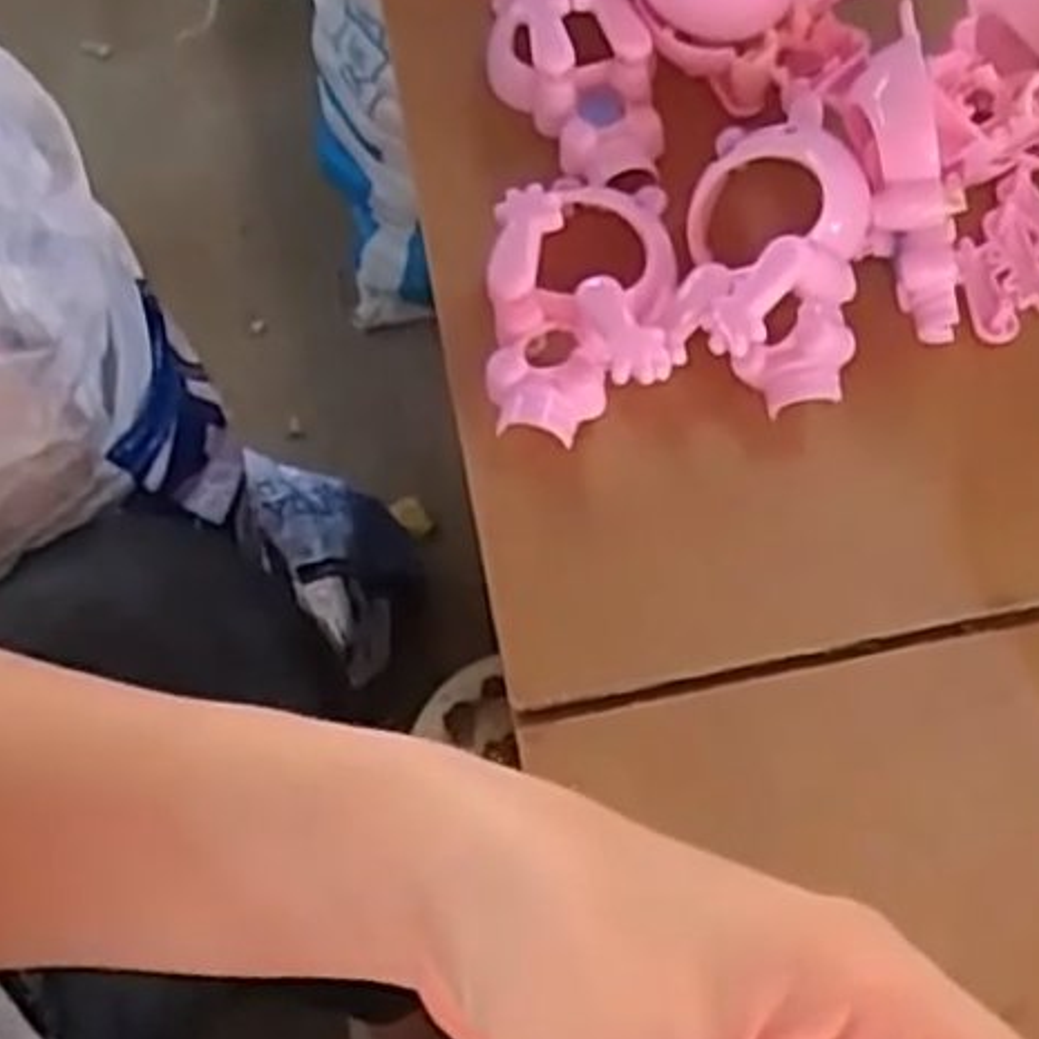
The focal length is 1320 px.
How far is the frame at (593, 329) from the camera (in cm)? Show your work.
Edge pixels: (565, 180), (565, 446)
Actual size ≈ 8.3 cm
Size in pixels = 446 - 180 = 266 px
Distance = focal length * actual size / size in pixels = 1320 * 8.3 / 266 = 41.2 cm
